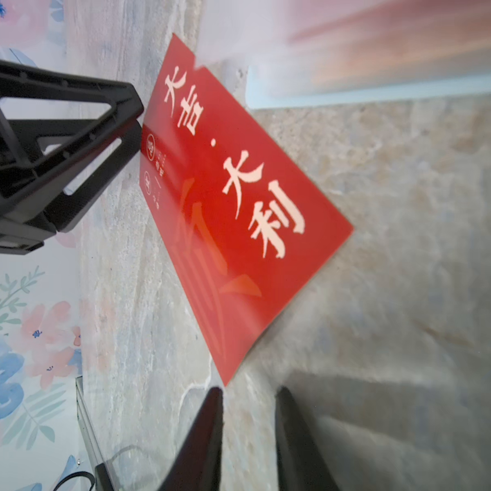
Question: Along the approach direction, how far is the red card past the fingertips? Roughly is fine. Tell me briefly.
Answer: About 4 centimetres along the axis.

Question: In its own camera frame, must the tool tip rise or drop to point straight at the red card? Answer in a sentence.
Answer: Go up.

